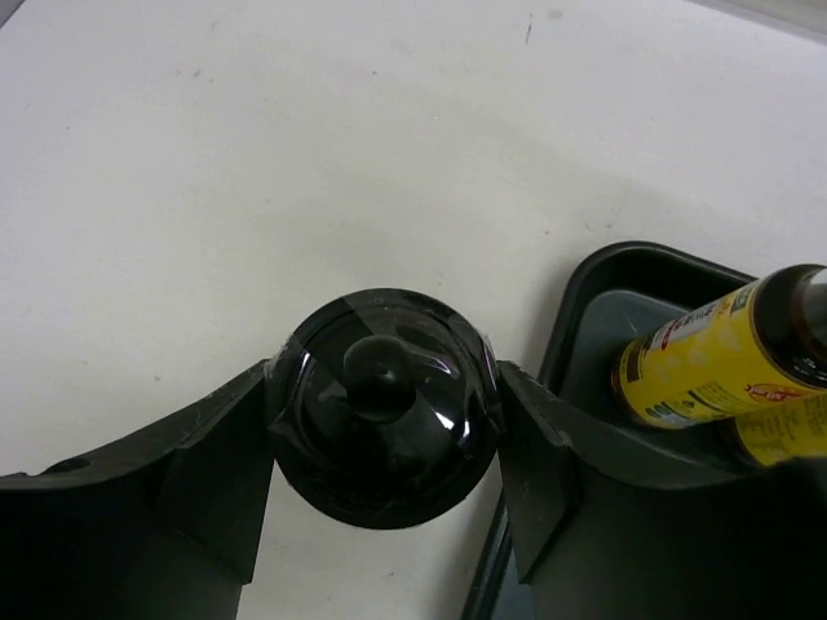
<question>Verify: width of the jar > 0.02 m? Reply YES or NO.</question>
<answer>YES</answer>
